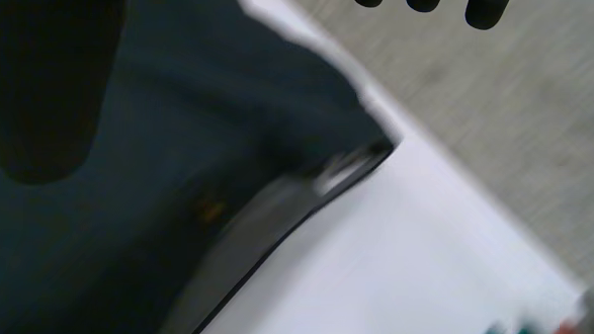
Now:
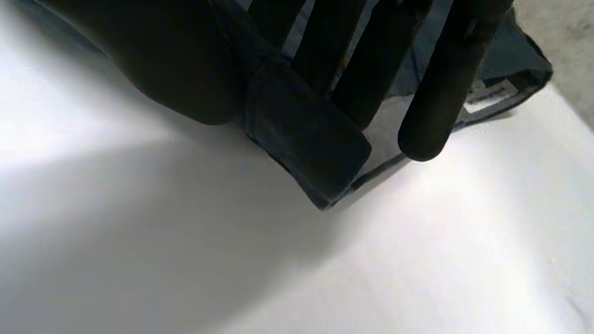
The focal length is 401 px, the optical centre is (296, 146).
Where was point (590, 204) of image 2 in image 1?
[453, 270]
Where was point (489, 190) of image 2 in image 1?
[333, 315]
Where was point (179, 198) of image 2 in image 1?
out of view
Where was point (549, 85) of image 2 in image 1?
[417, 127]
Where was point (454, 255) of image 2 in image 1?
out of view
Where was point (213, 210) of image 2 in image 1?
out of view
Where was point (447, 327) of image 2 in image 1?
out of view
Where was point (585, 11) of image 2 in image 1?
[435, 57]
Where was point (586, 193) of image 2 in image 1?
[449, 257]
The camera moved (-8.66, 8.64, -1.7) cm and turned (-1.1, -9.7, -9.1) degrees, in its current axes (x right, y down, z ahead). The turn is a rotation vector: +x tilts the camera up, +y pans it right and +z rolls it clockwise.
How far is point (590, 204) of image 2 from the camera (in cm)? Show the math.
Same point in image 1: (453, 270)
Lens distortion: small
With the camera's turn undone = (453, 270) rotated by (1.1, 9.7, 9.1) degrees = (512, 302)
Parallax in y = 302 - 204 = 98 px
Pixels from centre = 302 - 146 = 156 px
Depth = (focal length × move down - pixels from centre × move ahead) / parallax = (401 × 8.64 - 156 × (-1.7)) / 98 = (3464.64 - (-265.2)) / 98 = 3729.84 / 98 = 38.1 cm
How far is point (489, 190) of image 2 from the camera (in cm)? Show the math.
Same point in image 1: (333, 315)
Lens distortion: small
With the camera's turn undone = (333, 315) rotated by (1.1, 9.7, 9.1) degrees = (375, 319)
Parallax in y = 319 - 190 = 129 px
Pixels from centre = 319 - 146 = 173 px
Depth = (focal length × move down - pixels from centre × move ahead) / parallax = (401 × 8.64 - 173 × (-1.7)) / 129 = (3464.64 - (-294.1)) / 129 = 3758.74 / 129 = 29.1 cm
